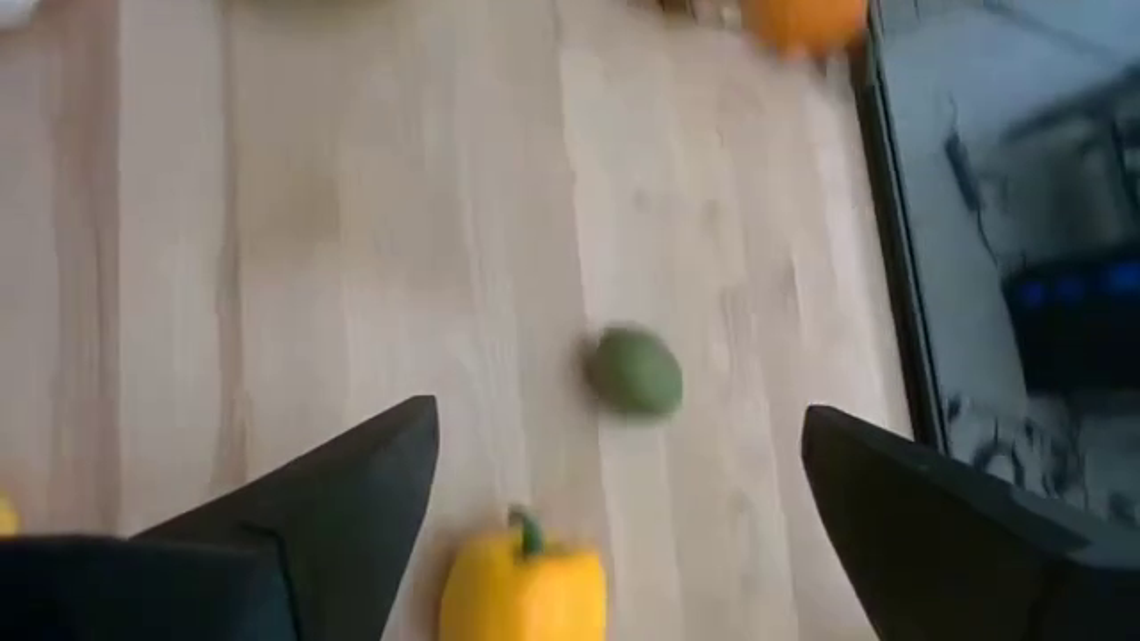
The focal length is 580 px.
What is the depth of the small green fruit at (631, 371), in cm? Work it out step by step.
Real size ≈ 5.3 cm
Edge pixels: (631, 324), (631, 417)
Size in pixels = 417 - 324 = 93 px
Depth = focal length · real size / size in pixels = 580 · 5.3 / 93 = 33.1 cm
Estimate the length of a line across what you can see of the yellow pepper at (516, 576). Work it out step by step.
Real size ≈ 7.5 cm
Edge pixels: (447, 576), (604, 576)
Size in pixels = 604 - 447 = 157 px
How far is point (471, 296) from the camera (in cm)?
32.8
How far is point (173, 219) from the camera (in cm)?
26.7
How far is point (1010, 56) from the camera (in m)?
2.472
